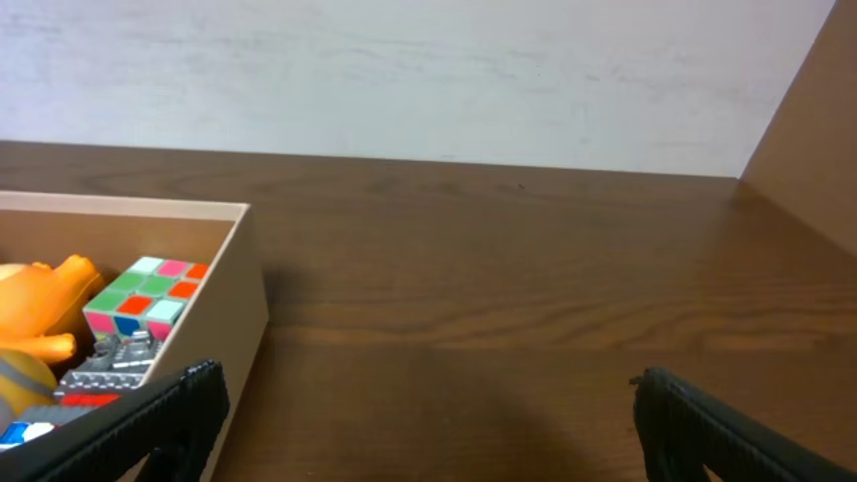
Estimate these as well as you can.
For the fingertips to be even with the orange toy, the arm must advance 13.5 cm.
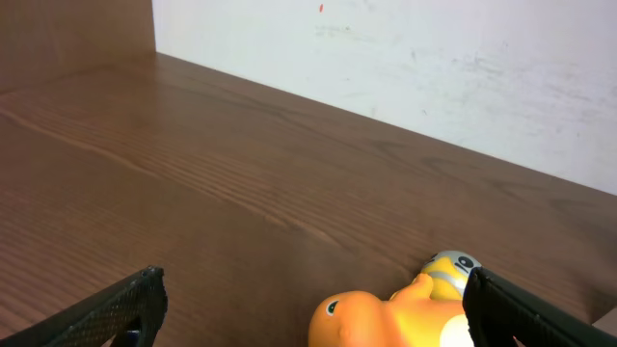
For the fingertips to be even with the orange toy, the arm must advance 6.5 cm.
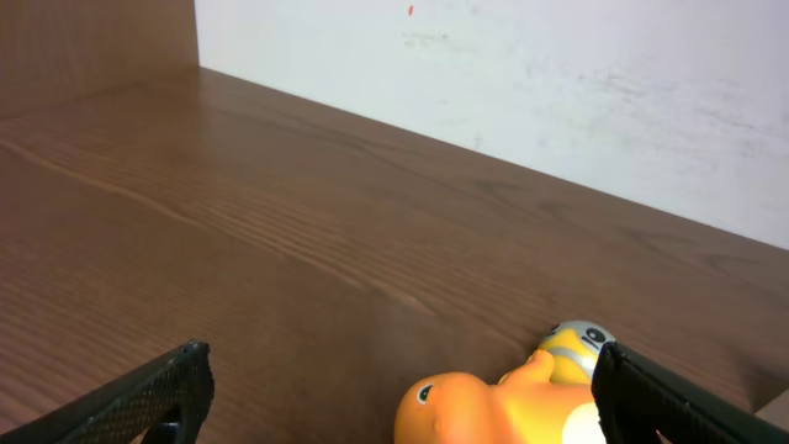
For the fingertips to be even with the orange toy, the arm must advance 7.4 cm.
